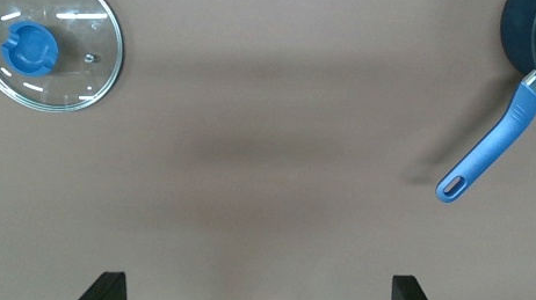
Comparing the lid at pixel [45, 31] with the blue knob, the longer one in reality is the lid.
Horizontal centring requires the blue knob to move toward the right.
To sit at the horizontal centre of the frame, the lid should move right.
